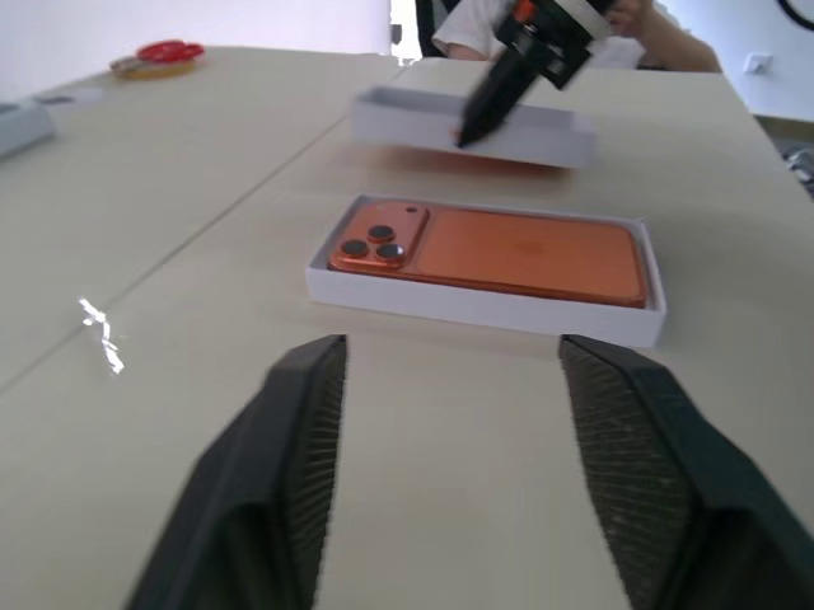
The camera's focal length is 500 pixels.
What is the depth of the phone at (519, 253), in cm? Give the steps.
Physical size ~ 16.0 cm
Endpoints: (341, 234), (643, 267)
Apparent size = sqrt((643 - 341)**2 + (267 - 234)**2) = 304 px
Depth = focal length * physical size / apparent size = 500 * 16.0 / 304 = 26.3 cm
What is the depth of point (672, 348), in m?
0.231
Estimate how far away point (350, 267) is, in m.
0.258
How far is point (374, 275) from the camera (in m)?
0.256
